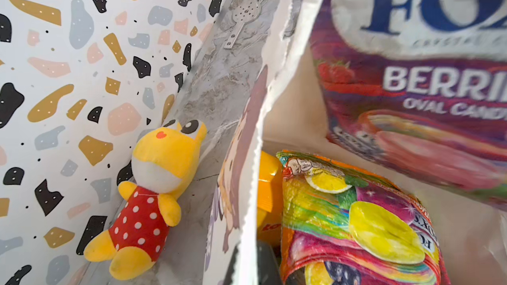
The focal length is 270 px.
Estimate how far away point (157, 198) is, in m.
0.359
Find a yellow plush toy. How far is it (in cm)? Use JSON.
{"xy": [167, 152], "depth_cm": 36.1}
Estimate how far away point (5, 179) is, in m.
0.326
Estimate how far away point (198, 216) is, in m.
0.387
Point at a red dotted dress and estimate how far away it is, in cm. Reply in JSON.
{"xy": [140, 229], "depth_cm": 34.0}
